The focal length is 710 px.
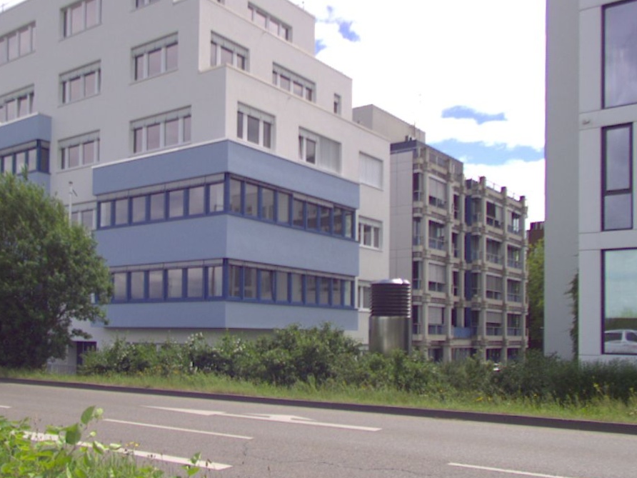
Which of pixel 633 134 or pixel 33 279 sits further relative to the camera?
pixel 633 134

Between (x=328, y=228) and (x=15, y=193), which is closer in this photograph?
(x=15, y=193)

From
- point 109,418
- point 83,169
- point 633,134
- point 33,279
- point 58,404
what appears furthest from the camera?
point 83,169

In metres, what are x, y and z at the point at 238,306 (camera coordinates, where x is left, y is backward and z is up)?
(3.50, -30.84, -2.86)

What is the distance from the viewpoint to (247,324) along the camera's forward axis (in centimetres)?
3130

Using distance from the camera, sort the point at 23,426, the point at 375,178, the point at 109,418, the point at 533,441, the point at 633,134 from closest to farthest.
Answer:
the point at 533,441, the point at 23,426, the point at 109,418, the point at 633,134, the point at 375,178

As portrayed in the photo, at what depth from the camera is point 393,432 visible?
990 centimetres

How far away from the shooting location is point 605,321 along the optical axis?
2202 centimetres

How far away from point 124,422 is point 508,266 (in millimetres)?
72790

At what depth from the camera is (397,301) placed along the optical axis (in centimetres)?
2389

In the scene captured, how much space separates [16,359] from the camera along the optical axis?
20221mm

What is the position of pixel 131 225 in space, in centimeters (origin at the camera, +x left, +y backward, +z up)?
(914, -3406, 68)

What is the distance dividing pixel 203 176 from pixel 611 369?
59.1 ft

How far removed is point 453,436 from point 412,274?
50.2m

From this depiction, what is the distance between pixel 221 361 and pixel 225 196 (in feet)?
32.0

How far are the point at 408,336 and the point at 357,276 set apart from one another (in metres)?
15.9

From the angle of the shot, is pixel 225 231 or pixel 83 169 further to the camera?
pixel 83 169

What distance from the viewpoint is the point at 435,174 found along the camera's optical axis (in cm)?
6325

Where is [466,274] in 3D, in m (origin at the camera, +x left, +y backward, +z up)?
(-13.91, -70.85, -3.41)

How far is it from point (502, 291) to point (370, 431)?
68.5m

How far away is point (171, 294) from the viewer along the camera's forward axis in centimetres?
3272

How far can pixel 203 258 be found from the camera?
31.0m

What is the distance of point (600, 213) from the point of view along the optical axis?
73.0ft
